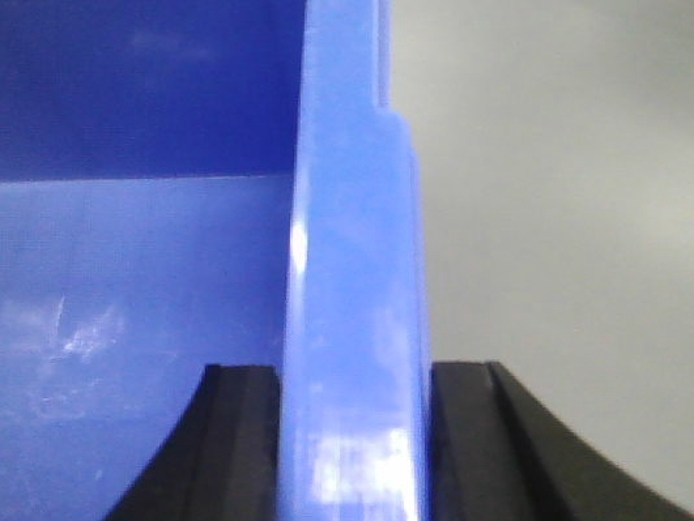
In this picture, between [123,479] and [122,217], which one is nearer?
[123,479]

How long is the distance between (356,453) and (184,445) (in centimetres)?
2.4

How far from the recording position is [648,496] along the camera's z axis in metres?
0.075

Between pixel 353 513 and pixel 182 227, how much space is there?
23.8cm

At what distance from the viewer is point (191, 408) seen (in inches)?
4.00

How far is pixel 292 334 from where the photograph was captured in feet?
0.345

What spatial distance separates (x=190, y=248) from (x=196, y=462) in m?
0.224

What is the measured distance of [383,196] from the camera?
0.385ft

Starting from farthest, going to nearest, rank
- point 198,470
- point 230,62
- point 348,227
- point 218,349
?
point 218,349
point 230,62
point 348,227
point 198,470

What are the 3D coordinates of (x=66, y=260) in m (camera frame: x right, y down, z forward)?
(-0.133, 0.000, 0.307)

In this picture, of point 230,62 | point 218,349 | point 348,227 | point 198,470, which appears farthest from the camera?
point 218,349

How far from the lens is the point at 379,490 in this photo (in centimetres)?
9.1

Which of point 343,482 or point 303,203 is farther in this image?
point 303,203

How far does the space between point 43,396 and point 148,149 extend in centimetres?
11.8

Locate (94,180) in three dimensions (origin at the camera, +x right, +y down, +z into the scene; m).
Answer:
(-0.126, -0.040, 0.323)

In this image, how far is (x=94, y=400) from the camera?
0.277 meters

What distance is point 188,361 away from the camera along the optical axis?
28.1cm

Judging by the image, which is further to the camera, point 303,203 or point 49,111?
point 49,111

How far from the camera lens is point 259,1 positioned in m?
0.220

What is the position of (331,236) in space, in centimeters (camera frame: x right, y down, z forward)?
(-0.3, -0.4, 11.4)

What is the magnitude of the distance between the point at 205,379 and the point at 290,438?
22mm

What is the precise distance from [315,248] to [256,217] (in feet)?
0.654

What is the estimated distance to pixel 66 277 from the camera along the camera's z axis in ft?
0.993
